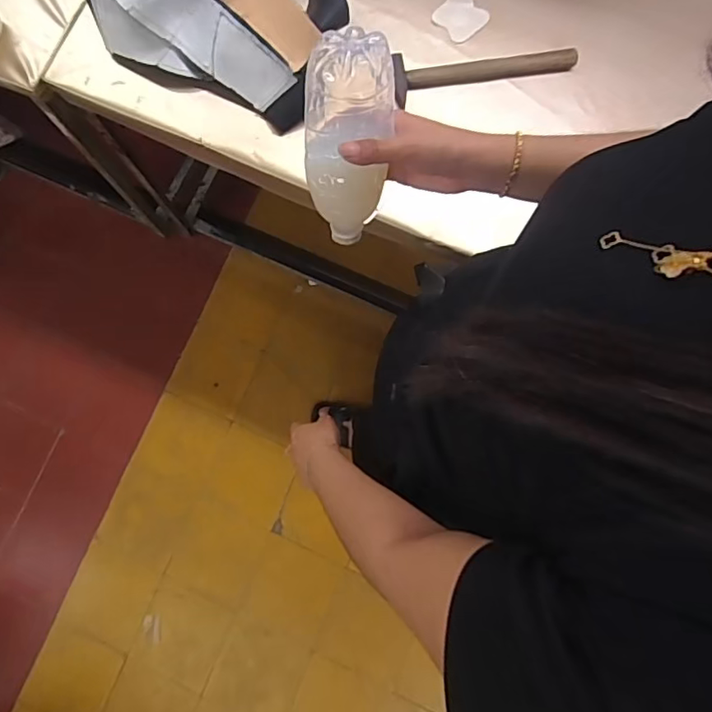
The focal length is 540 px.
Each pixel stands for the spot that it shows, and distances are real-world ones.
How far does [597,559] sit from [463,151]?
13.12 inches

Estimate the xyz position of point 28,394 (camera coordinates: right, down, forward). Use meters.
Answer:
(-0.887, 0.099, 1.370)

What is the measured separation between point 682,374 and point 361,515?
303 millimetres

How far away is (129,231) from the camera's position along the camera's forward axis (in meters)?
1.380

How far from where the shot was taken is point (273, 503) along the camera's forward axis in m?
1.379

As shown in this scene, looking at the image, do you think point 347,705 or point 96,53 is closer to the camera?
point 96,53

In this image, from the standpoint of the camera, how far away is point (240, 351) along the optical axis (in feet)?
4.489

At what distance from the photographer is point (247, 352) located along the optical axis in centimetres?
137.4

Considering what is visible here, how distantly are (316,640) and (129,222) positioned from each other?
45.02 inches

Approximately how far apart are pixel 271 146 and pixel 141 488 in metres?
0.968

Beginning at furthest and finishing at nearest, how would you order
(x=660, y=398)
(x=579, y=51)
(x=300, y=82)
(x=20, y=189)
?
1. (x=20, y=189)
2. (x=579, y=51)
3. (x=300, y=82)
4. (x=660, y=398)

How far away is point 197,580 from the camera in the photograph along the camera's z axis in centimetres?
133.6

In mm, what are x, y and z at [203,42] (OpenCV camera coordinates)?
(-209, -429, 669)

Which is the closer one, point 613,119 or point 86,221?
point 613,119

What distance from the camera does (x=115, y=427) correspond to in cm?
143.5

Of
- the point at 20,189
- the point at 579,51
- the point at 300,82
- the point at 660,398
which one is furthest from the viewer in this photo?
the point at 20,189

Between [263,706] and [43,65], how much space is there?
4.558 feet

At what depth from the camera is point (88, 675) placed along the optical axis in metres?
1.284

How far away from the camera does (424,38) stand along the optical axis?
729 mm

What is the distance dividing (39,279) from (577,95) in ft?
4.352

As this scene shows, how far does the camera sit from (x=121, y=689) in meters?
1.280

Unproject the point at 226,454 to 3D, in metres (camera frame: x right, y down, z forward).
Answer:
(-0.336, 0.240, 1.367)
